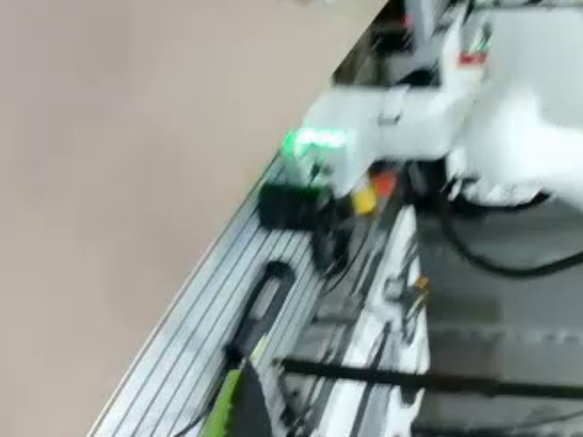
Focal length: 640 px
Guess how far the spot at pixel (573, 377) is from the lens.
3169 millimeters
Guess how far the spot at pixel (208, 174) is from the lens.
557 millimeters
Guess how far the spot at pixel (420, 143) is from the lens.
999 millimeters
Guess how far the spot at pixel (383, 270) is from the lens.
1281 millimeters
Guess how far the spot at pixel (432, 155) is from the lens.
1008 millimeters
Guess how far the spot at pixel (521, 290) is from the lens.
3680 millimeters
